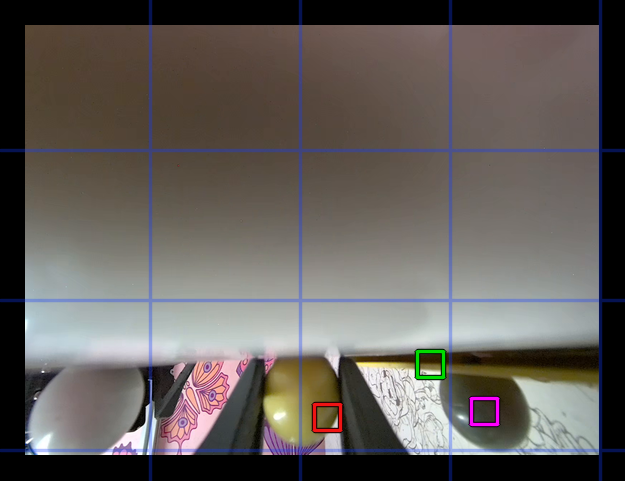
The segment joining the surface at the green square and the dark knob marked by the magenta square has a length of 0.019 meters.
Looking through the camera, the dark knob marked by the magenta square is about 0.084 meters away.
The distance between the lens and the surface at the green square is 0.094 meters.
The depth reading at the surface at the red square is 0.079 meters.
